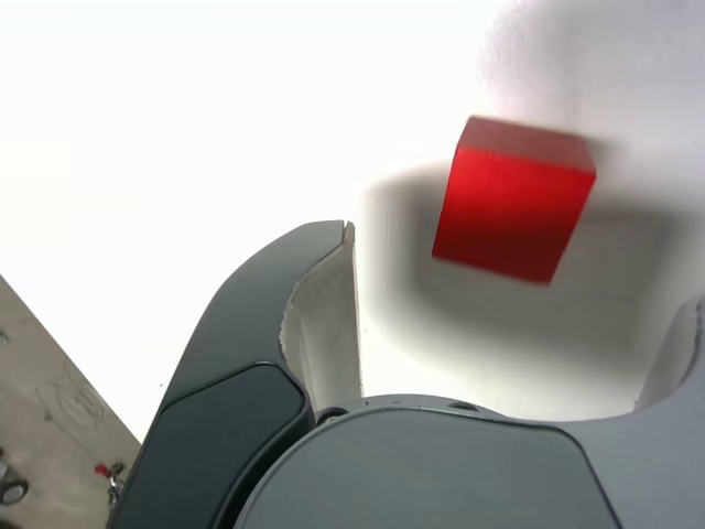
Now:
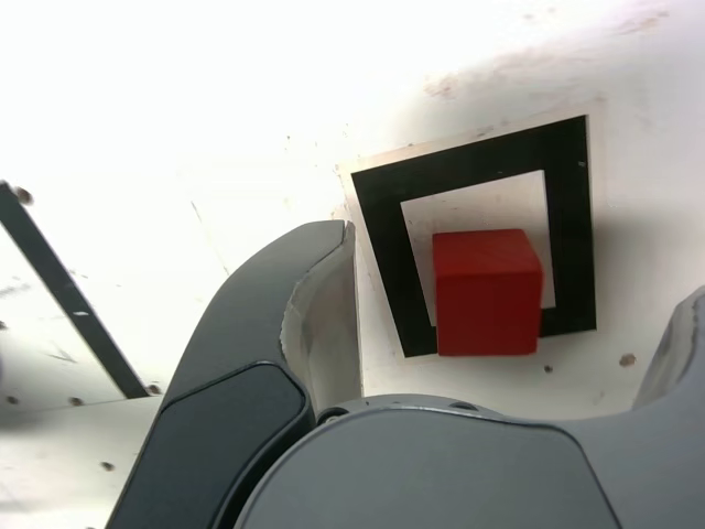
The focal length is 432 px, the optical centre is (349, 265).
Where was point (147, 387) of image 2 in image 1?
out of view
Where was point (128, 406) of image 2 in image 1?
out of view
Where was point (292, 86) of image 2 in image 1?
out of view
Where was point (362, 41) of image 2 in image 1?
out of view
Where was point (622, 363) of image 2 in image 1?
out of view
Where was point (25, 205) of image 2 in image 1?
hidden
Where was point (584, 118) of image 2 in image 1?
out of view
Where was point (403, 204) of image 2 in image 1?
out of view
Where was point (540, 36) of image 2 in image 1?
out of view
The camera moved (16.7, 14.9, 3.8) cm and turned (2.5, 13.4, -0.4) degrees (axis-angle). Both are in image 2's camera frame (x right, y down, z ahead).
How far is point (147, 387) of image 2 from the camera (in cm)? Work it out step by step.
Match in image 1: out of view, so can't triangulate
Depth ≈ 27.4 cm
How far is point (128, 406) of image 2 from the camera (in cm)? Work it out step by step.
Match in image 1: out of view, so can't triangulate
Depth ≈ 28.6 cm
